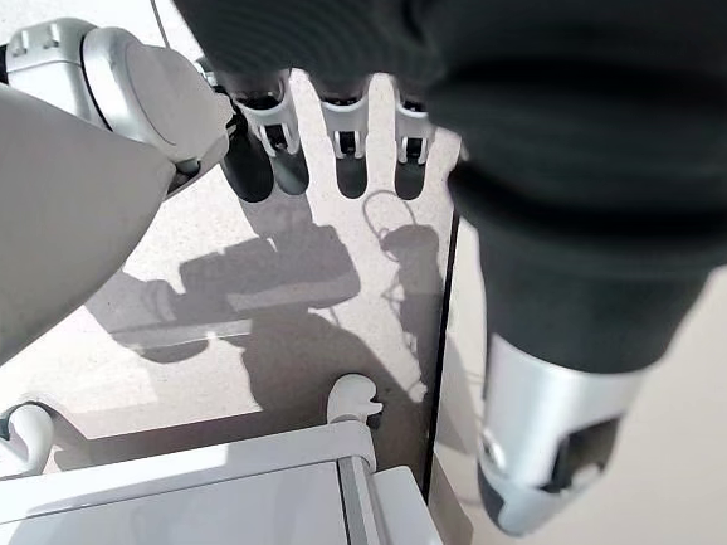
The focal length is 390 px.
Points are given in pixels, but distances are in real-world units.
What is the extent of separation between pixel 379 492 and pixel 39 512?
463 millimetres

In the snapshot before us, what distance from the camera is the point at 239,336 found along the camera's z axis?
70.1cm

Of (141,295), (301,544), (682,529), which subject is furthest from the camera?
(141,295)

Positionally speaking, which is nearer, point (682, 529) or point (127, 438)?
point (682, 529)

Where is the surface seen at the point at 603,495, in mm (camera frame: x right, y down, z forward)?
(247, 230, 385)

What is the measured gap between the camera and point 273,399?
2.430 feet

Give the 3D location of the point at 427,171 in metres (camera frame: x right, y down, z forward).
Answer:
(0.105, -0.166, 0.659)

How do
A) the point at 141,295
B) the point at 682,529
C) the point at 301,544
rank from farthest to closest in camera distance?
the point at 141,295
the point at 301,544
the point at 682,529

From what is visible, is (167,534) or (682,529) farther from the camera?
(167,534)

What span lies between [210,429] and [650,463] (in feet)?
2.30

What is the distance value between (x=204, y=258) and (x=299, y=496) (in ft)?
1.31

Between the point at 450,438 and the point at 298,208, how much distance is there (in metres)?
0.53

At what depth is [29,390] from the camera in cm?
67.7

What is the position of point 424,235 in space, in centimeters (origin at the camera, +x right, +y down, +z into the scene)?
(10.8, -6.4, 69.0)

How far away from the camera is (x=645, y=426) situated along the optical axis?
0.34 metres

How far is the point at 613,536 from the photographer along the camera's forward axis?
37.2cm

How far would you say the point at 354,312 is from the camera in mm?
713

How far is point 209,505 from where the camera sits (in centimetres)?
51.6

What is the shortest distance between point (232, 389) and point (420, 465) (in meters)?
0.44

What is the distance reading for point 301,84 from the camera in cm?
59.9

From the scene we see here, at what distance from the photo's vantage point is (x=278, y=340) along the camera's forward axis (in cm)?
71.1

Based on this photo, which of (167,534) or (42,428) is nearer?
(167,534)

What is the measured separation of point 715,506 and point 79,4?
0.83 meters
